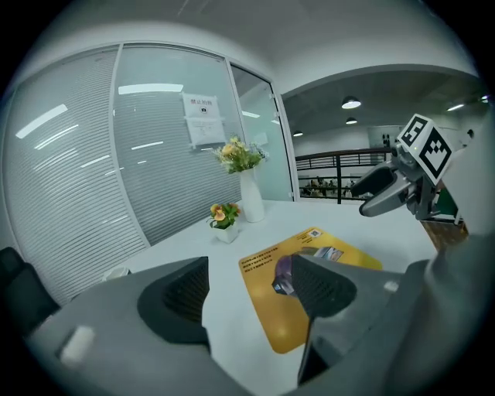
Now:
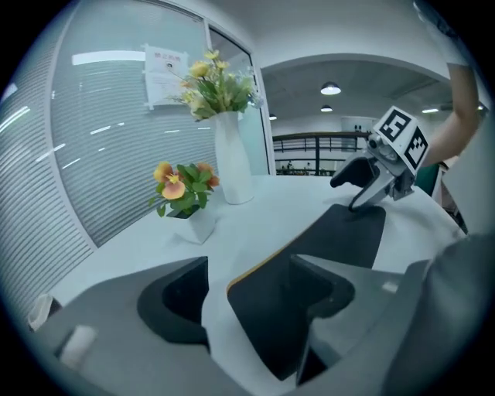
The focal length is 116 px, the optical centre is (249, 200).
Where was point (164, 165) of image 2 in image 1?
[215, 205]
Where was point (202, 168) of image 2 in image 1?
[232, 205]
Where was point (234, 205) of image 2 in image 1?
[252, 222]
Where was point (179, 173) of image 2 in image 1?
[222, 208]
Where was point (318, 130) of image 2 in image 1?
[345, 143]
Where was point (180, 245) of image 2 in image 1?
[218, 243]
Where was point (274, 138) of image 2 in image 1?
[299, 159]
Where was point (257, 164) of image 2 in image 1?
[282, 183]
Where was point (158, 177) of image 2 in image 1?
[212, 210]
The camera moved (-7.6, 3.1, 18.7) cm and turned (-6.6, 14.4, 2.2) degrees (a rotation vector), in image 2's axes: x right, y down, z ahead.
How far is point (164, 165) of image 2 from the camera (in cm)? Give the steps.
Same point in image 1: (215, 205)
Lens distortion: too large to triangulate
Depth by eye: about 14.1 cm
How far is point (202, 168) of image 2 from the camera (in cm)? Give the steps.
Same point in image 1: (232, 205)
Lens distortion: small
Corrected for the turn = (232, 205) rotated by (6.6, -14.4, -2.2) degrees = (200, 193)
Shift in y = 193 - 168 = 25 px
Pixels from centre = 193 - 200 = -7 px
Depth = (focal length * move down - pixels from centre * move ahead) / shift = (116 * 3.1 - (-7) * 18.7) / 25 = (359.6 - (-130.9)) / 25 = 490.5 / 25 = 19.6 cm
